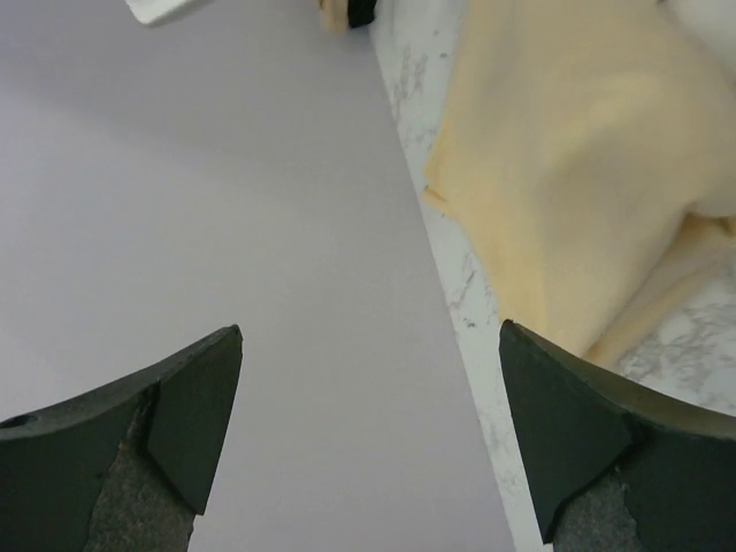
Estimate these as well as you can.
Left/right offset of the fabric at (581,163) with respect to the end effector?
10.8 cm right
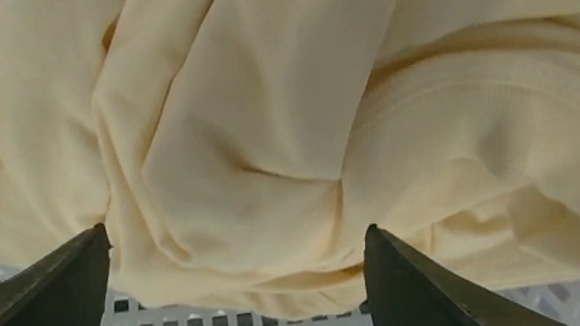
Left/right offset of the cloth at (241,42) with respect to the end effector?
0.2 cm right
